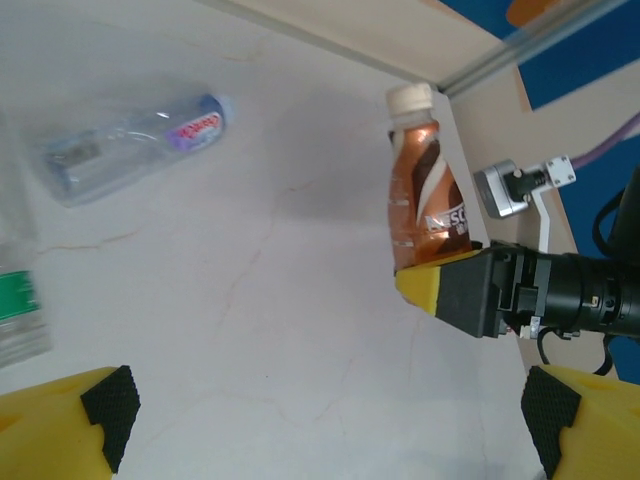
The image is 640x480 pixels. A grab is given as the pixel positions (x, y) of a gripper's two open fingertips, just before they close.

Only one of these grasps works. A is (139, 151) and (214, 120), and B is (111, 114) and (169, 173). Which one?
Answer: B

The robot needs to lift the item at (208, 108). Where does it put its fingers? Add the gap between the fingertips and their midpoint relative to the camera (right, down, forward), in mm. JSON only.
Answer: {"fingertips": [[139, 112], [171, 173]], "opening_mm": 60, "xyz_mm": [-147, -86, 348]}

